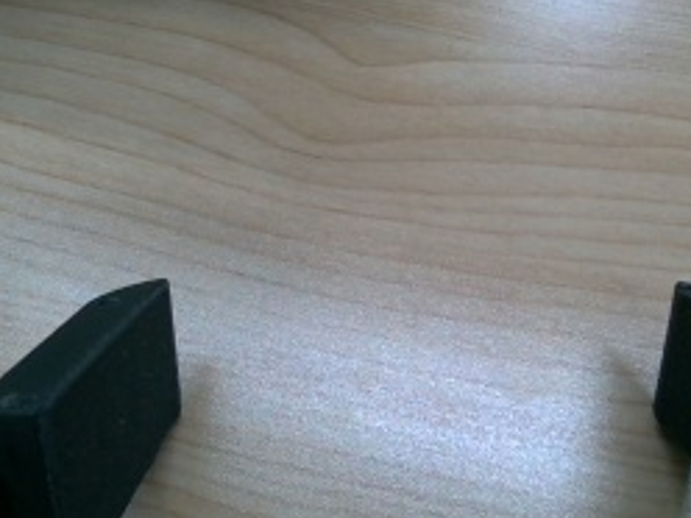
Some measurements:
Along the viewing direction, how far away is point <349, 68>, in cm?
17.9 centimetres.
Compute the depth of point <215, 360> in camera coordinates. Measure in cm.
13.7 centimetres.
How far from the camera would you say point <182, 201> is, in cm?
15.6 centimetres.
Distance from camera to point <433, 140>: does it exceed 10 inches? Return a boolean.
False
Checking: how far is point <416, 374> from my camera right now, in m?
0.134 metres.
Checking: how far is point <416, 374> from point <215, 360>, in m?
0.045 metres.
